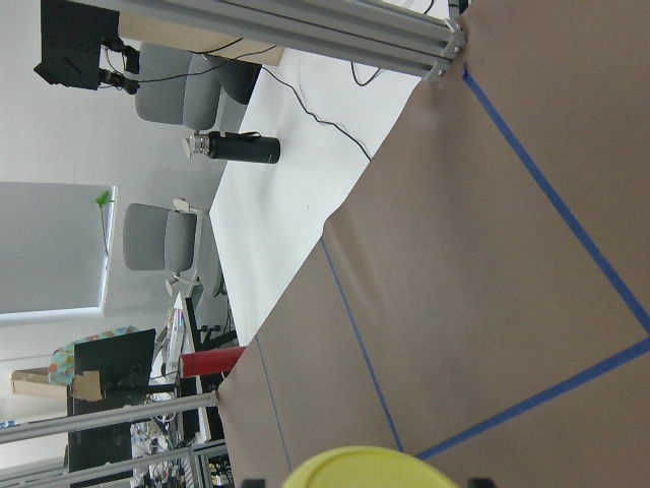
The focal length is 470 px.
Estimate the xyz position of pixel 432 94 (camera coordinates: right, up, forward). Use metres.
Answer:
(0.137, 0.191, 0.606)

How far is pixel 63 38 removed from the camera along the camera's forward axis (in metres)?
1.02

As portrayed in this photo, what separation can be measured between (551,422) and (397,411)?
25.2cm

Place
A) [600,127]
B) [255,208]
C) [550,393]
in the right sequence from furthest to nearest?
1. [255,208]
2. [550,393]
3. [600,127]

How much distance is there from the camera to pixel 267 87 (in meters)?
1.32

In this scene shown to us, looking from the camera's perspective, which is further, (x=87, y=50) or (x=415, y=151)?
(x=87, y=50)

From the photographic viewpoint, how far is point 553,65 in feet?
1.52

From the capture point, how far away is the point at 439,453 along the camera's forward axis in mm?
611

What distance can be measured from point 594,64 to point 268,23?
305 mm

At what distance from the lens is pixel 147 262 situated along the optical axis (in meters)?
2.98

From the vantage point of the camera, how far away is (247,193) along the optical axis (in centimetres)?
145.8

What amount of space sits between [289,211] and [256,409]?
496 mm

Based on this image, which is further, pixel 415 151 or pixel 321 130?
pixel 321 130

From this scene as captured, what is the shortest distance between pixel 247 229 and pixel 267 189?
0.19 meters

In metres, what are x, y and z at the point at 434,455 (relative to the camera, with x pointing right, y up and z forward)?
(0.142, -0.281, 0.619)

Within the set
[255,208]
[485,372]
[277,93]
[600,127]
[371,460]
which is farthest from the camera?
[255,208]

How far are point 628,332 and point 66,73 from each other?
47.23 inches

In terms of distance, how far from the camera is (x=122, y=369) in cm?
206.9

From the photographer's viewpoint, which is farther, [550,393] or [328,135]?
[328,135]

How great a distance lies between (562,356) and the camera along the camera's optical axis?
0.46 m

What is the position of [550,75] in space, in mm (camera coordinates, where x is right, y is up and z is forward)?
(223, 166, 466)

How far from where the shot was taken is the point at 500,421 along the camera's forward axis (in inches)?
20.71

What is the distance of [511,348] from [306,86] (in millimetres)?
819
